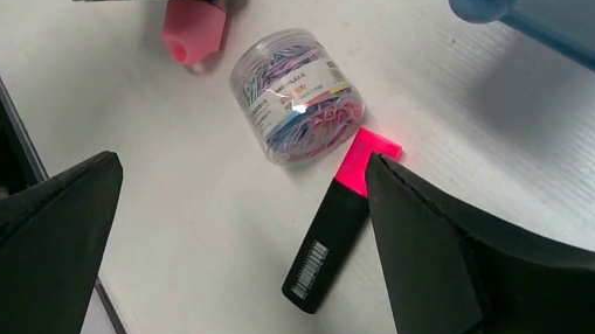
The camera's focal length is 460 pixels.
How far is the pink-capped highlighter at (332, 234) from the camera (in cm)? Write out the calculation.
Actual span ≈ 10.4 cm
Edges: (296, 305), (382, 137)
Span in the image = √((382 - 296)² + (305 - 137)²) = 189 px
Depth = focal length · actual span / span in the image = 460 · 10.4 / 189 = 25.3 cm
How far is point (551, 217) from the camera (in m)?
0.207
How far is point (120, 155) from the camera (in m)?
0.373
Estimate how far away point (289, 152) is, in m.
0.253
